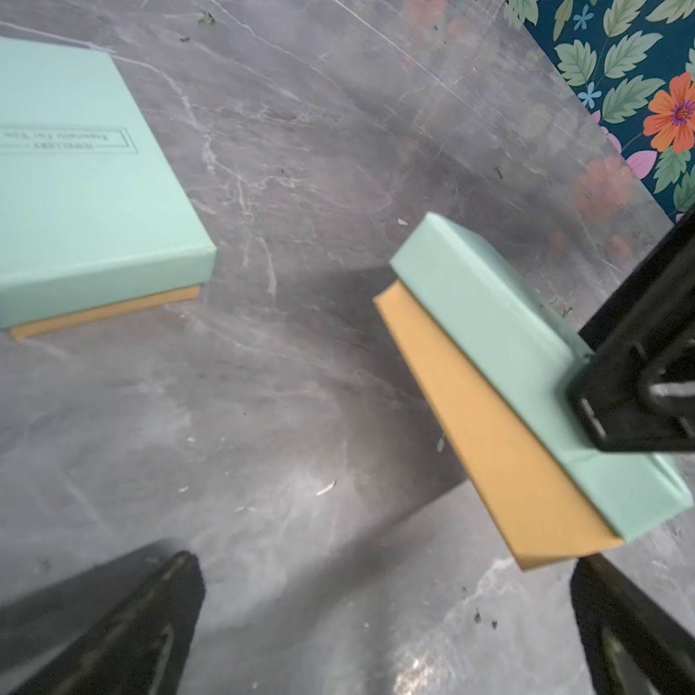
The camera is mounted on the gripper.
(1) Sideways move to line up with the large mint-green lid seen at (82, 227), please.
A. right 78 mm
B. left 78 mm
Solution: B. left 78 mm
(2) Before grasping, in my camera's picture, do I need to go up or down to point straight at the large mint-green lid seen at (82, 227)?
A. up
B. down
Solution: A. up
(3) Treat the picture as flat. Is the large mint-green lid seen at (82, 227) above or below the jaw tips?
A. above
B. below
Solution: A. above
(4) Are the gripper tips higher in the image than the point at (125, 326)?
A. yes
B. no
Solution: B. no
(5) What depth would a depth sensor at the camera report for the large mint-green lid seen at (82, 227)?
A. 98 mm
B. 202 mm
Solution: A. 98 mm
